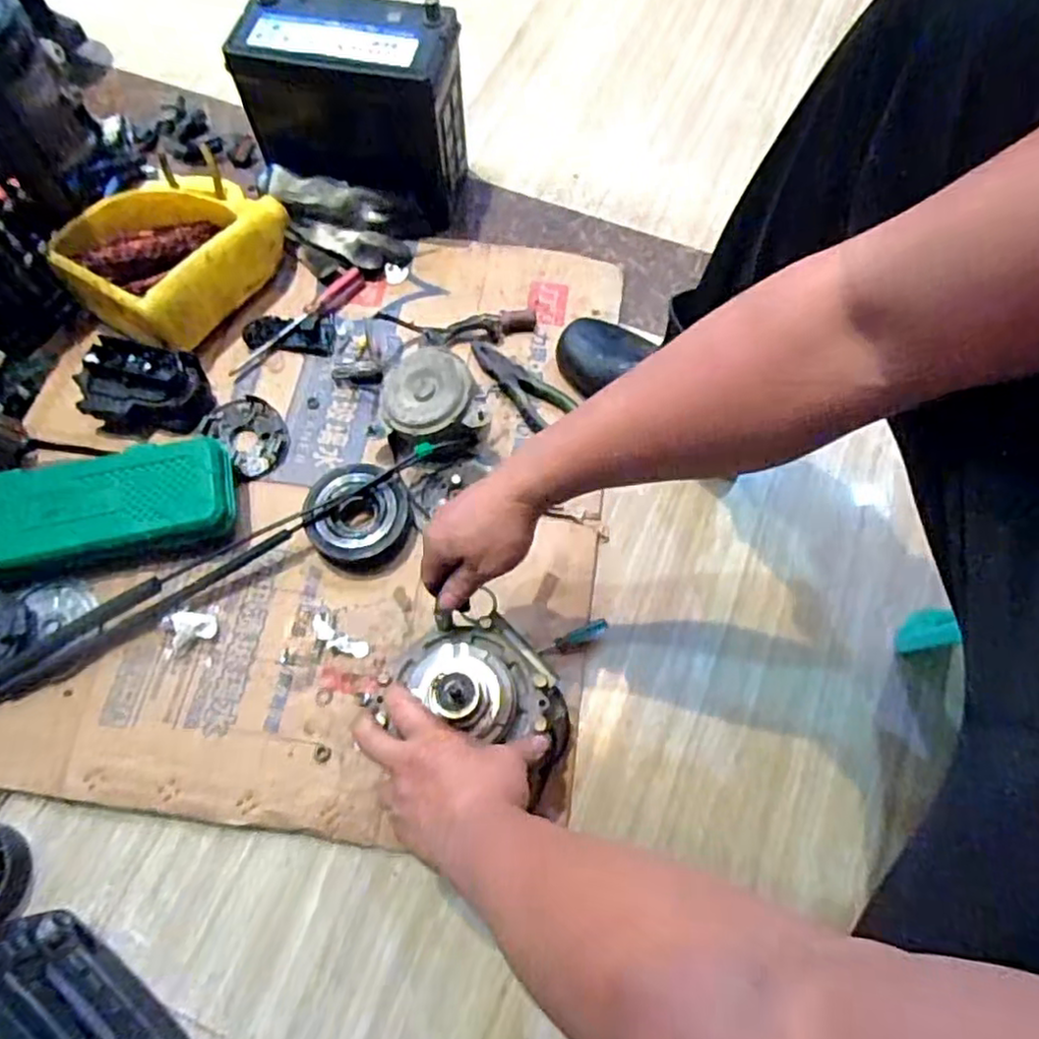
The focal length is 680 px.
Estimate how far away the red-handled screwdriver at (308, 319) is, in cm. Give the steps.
Edge pixels: (237, 380), (361, 273)
Actual size across the view: about 19.0 cm
Size in the image = sqrt((361 - 237)^2 + (380 - 273)^2) = 164 px
Depth = focal length * actual size / size in the image = 680 * 19.0 / 164 = 78.8 cm
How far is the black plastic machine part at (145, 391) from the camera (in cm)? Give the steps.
Edge pixels: (75, 376), (213, 409)
Actual size across the view: about 15.2 cm
Size in the image = sqrt((213 - 75)^2 + (409 - 376)^2) = 142 px
Depth = focal length * actual size / size in the image = 680 * 15.2 / 142 = 72.8 cm
